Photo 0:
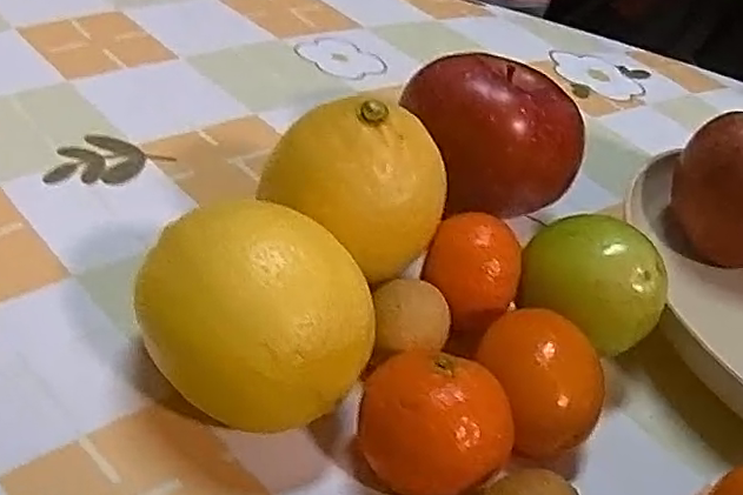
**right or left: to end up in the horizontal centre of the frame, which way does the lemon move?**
right

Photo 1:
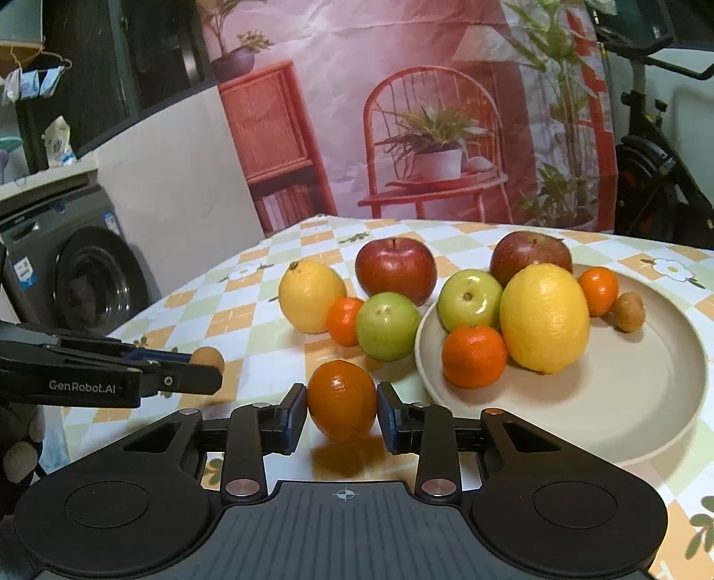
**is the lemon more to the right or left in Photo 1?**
right

